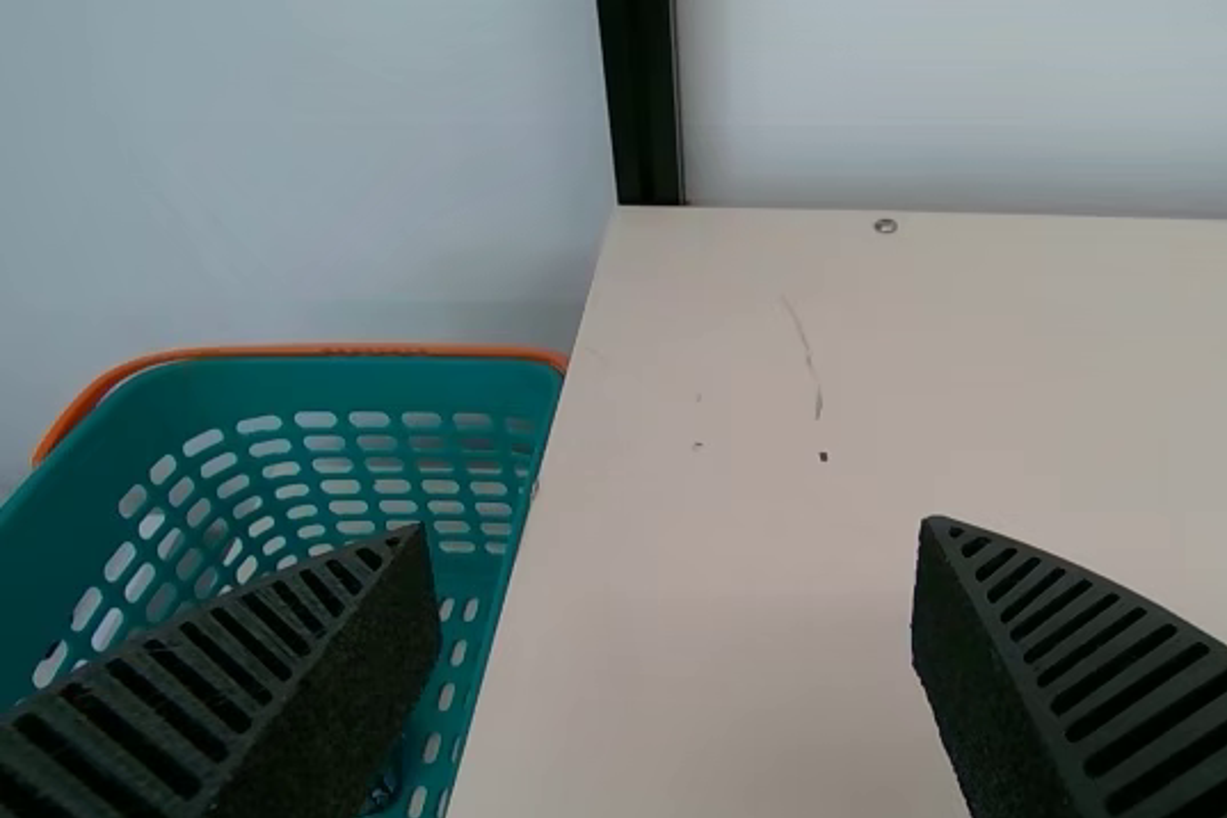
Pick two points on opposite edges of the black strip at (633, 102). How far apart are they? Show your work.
Real size ≈ 4.0 cm
Opposite edges: (608, 104), (677, 100)
Size in the image = √((677 - 608)² + (104 - 100)²) = 69 px
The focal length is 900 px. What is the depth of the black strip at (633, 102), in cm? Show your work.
Distance = focal length · real size / size in the image = 900 · 4.0 / 69 = 52.2 cm
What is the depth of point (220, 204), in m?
0.628
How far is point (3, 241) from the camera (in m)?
0.660
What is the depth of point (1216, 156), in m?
0.562
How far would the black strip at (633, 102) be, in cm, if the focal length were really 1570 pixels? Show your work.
Distance = focal length · real size / size in the image = 1570 · 4.0 / 69 = 91.0 cm
